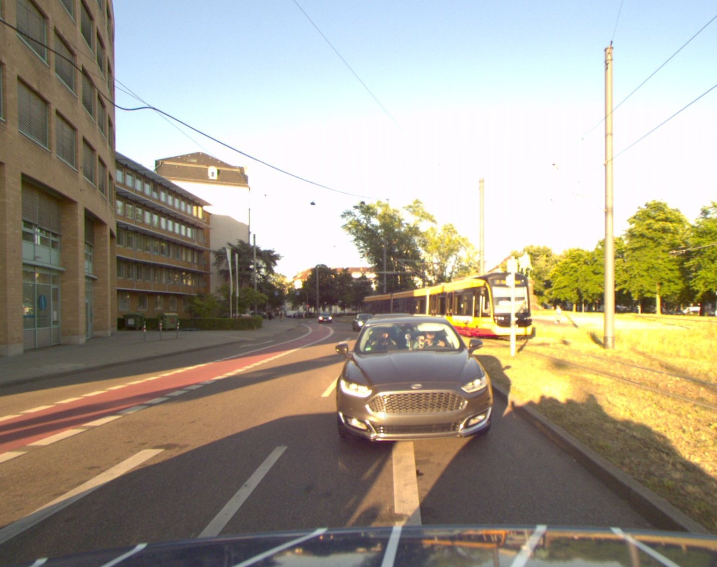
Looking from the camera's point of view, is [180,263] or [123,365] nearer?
[123,365]

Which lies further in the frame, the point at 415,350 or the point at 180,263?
the point at 180,263

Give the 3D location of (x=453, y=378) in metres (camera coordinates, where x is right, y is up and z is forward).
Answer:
(1.11, -1.09, 4.71)

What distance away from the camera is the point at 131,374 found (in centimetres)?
1362

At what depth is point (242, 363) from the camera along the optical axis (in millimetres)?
15180

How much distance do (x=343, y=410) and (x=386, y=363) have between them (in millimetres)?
1151

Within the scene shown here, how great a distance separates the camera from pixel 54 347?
20707mm

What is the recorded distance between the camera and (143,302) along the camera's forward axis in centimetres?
4875

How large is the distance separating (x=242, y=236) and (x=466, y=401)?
213 ft

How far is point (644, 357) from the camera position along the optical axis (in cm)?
1318

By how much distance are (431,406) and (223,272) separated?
203ft

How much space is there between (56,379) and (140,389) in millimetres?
3797

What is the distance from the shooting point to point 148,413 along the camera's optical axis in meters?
7.77

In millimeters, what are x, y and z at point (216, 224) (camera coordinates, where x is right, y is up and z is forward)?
(-20244, 8310, 65349)

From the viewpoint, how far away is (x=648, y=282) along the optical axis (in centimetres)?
5500

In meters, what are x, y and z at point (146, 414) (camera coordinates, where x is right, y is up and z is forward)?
(-3.66, -2.31, 7.69)

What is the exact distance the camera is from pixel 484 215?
3064cm

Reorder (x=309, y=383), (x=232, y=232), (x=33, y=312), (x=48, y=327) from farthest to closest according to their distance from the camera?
(x=232, y=232)
(x=48, y=327)
(x=33, y=312)
(x=309, y=383)

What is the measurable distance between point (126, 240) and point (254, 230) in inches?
973

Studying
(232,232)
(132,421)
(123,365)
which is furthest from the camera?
(232,232)

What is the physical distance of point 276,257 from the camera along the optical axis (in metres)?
61.8

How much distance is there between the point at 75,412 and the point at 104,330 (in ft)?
69.0

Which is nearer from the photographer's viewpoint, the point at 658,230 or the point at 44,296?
the point at 44,296
